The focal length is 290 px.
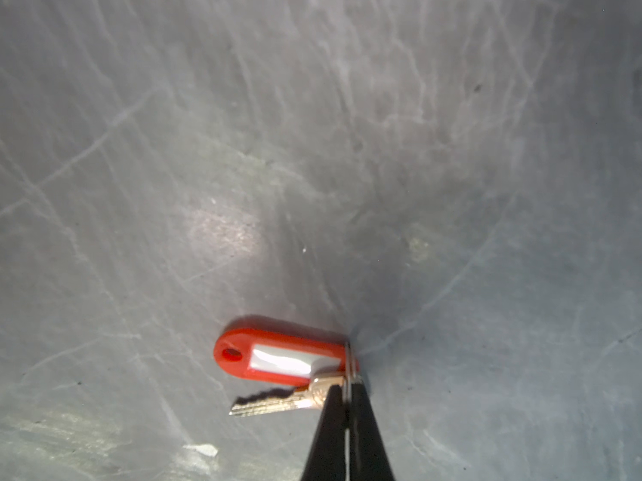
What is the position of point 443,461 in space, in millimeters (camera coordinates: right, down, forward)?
(56, 93, 128)

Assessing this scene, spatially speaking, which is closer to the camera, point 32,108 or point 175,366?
point 32,108

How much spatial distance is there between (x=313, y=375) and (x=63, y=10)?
0.11 metres

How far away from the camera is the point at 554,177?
0.07 metres

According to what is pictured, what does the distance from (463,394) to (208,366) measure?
0.10 meters

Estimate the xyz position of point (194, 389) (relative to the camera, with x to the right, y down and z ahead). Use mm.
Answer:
(-46, 51, 113)

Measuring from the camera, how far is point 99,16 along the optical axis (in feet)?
0.22

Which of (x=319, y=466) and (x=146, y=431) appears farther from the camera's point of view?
(x=146, y=431)

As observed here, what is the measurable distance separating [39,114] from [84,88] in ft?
0.04

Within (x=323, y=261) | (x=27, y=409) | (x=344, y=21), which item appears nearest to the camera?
(x=344, y=21)

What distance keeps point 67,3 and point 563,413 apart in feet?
0.65

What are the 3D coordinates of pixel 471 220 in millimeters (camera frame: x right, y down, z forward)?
(44, -5, 81)

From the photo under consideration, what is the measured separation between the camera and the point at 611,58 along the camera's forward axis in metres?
0.06

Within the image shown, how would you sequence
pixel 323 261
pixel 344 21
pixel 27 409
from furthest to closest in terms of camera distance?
pixel 27 409 → pixel 323 261 → pixel 344 21

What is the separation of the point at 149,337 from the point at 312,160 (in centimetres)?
7.8

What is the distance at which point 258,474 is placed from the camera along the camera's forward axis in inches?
5.26

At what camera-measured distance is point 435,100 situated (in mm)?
69

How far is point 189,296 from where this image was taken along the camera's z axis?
9.5 centimetres

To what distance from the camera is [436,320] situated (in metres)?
0.10

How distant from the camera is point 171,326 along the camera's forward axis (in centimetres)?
10.0

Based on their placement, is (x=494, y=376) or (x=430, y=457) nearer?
(x=494, y=376)

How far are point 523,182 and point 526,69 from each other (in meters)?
0.03

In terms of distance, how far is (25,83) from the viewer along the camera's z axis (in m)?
0.07
